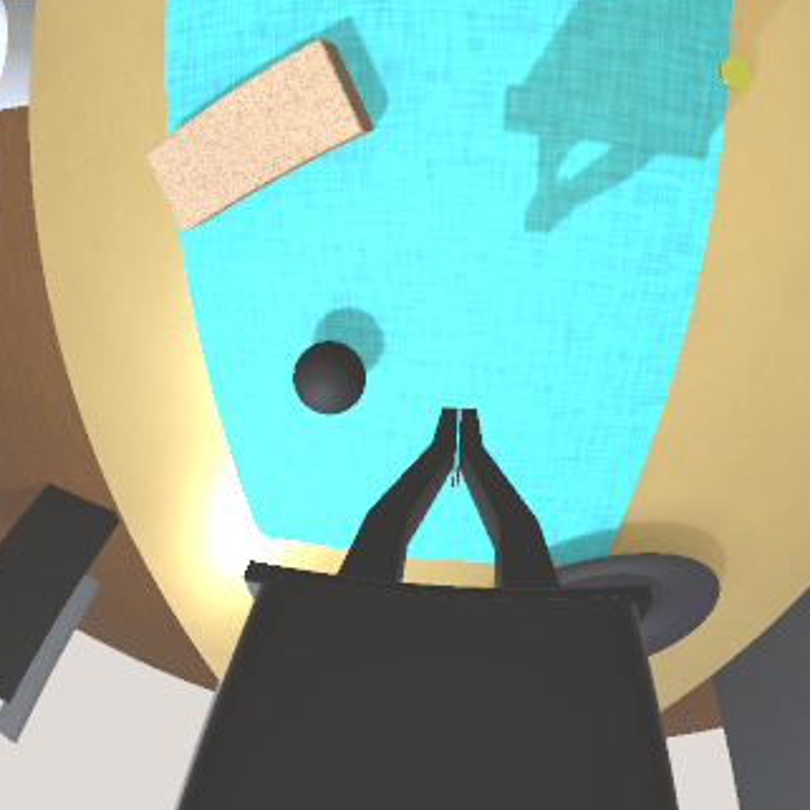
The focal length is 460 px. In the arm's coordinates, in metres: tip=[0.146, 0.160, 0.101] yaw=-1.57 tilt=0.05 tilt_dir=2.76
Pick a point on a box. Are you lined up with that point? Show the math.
Box: at (258, 135)
Where the gripper would land: (467, 315)
Error right in the image ≈ -0.097 m
Error up in the image ≈ 0.095 m
Image right, in the arm's axes = (cos(yaw), sin(yaw)) = (cos(-1.57), sin(-1.57)) = (0.001, -1.000)
Image up, in the arm's axes = (-sin(yaw), cos(yaw)) = (1.000, 0.001)
Move = error right × image right + error up × image up = -0.097 × (0.001, -1.000) + 0.095 × (1.000, 0.001) = (0.095, 0.097) m
Target = tip + move = (0.146, 0.160) + (0.095, 0.097) = (0.241, 0.257) m
Length of the move = √(0.095² + 0.097²) = 0.136 m
Lined up (within 0.02 m)? 0.136 ≥ 0.02, so no
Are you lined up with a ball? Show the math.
Ball: at (329, 377)
Where the gripper would land: (467, 315)
Error right in the image ≈ -0.066 m
Error up in the image ≈ -0.021 m
Image right, in the arm's axes = (cos(yaw), sin(yaw)) = (cos(-1.57), sin(-1.57)) = (0.001, -1.000)
Image up, in the arm's axes = (-sin(yaw), cos(yaw)) = (1.000, 0.001)
Move = error right × image right + error up × image up = -0.066 × (0.001, -1.000) + (-0.021) × (1.000, 0.001) = (-0.021, 0.066) m
Target = tip + move = (0.146, 0.160) + (-0.021, 0.066) = (0.125, 0.226) m
Length of the move = √((-0.021)² + 0.066²) = 0.069 m
Lined up (within 0.02 m)? 0.069 ≥ 0.02, so no
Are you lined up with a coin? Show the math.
Coin: at (735, 71)
Where the gripper would land: (467, 315)
Error right in the image ≈ 0.125 m
Error up in the image ≈ 0.143 m
Image right, in the arm's axes = (cos(yaw), sin(yaw)) = (cos(-1.57), sin(-1.57)) = (0.001, -1.000)
Image up, in the arm's axes = (-sin(yaw), cos(yaw)) = (1.000, 0.001)
Move = error right × image right + error up × image up = 0.125 × (0.001, -1.000) + 0.143 × (1.000, 0.001) = (0.143, -0.125) m
Target = tip + move = (0.146, 0.160) + (0.143, -0.125) = (0.289, 0.035) m
Length of the move = √(0.143² + (-0.125)²) = 0.190 m
Lined up (within 0.02 m)? 0.190 ≥ 0.02, so no
